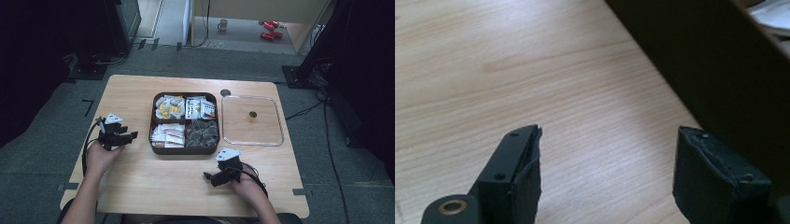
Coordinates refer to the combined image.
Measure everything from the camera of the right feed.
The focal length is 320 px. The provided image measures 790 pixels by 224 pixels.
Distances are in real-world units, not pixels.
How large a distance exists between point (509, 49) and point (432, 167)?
0.076 meters

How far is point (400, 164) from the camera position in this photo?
0.138 meters

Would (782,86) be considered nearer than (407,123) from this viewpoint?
Yes

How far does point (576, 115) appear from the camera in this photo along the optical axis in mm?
162

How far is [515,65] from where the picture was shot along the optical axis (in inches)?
6.82

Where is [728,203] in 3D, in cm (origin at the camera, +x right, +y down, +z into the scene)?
(3.0, 2.0, 7.0)

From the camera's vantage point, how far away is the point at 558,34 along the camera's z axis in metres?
0.188

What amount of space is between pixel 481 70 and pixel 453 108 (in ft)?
0.086

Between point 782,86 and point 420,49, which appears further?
point 420,49

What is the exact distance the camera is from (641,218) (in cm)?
14.0

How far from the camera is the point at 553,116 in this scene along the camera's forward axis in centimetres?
16.0

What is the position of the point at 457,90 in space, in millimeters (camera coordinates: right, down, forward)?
(-69, -11, 161)

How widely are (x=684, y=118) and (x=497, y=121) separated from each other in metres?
0.096

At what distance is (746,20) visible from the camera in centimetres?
12.1

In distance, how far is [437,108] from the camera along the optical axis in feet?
0.507

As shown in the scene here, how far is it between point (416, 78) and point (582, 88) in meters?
0.086

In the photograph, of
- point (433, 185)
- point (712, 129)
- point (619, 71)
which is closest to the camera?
point (433, 185)
